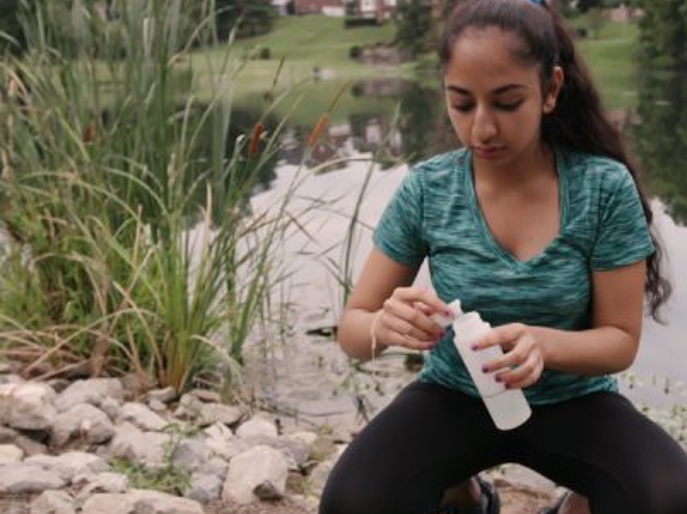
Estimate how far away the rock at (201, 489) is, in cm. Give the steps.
Edges: (186, 488), (221, 488)
True size ~ 8.8 cm
Size in pixels = 221 - 186 = 35 px
Focal length ~ 980 px
Depth = focal length * true size / size in pixels = 980 * 8.8 / 35 = 246.4 cm
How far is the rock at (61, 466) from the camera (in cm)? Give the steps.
Edges: (26, 462), (106, 462)
True size ~ 19.5 cm
Size in pixels = 106 - 26 = 80 px
Depth = focal length * true size / size in pixels = 980 * 19.5 / 80 = 238.9 cm
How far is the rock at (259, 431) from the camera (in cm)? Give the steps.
Edges: (234, 431), (279, 431)
True size ~ 14.2 cm
Size in pixels = 279 - 234 = 45 px
Depth = focal length * true size / size in pixels = 980 * 14.2 / 45 = 309.2 cm
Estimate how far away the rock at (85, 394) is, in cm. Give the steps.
Edges: (56, 398), (124, 391)
True size ~ 21.7 cm
Size in pixels = sqrt((124 - 56)**2 + (398 - 391)**2) = 68 px
Depth = focal length * true size / size in pixels = 980 * 21.7 / 68 = 312.7 cm
